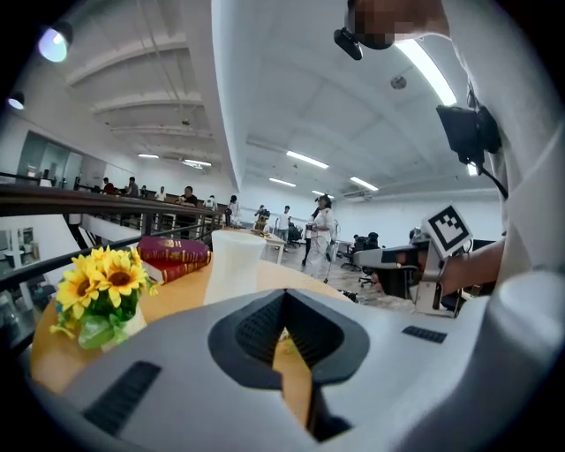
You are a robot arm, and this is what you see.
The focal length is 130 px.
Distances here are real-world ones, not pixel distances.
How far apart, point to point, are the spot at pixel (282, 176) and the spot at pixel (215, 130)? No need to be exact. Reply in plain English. Looks like 15 ft.
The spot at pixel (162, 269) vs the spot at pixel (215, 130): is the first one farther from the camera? no
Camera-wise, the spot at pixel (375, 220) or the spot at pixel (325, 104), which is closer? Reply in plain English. The spot at pixel (325, 104), I think.
